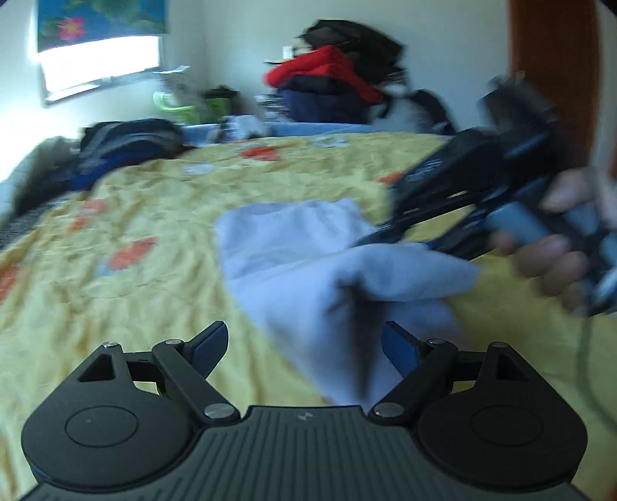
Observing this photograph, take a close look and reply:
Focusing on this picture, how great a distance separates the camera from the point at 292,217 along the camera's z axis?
1.043 feet

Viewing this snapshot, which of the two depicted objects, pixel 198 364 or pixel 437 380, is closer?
pixel 437 380

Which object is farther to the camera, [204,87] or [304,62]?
[204,87]

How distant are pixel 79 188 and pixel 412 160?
2.676ft

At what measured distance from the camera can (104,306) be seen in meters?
0.23

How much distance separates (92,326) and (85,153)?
2.034ft

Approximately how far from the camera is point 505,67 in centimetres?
144.0

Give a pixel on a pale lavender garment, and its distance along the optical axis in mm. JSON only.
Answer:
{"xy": [308, 246], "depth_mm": 279}

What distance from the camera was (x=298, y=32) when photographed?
6.144ft

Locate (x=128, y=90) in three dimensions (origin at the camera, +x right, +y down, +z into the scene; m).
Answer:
(-1.367, -1.235, 1.647)

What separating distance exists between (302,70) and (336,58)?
0.22m

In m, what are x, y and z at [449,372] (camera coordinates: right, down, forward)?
(0.045, 0.039, 0.079)

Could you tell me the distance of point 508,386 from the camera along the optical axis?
0.06 m

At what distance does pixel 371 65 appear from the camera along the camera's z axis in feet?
4.92

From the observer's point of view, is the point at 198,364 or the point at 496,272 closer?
the point at 198,364

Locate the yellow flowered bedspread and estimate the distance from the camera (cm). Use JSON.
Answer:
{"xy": [134, 215], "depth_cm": 39.4}

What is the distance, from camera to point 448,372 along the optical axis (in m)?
0.08

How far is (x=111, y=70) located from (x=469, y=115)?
2691mm

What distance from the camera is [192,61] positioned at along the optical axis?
2.13 meters

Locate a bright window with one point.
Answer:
[99, 61]
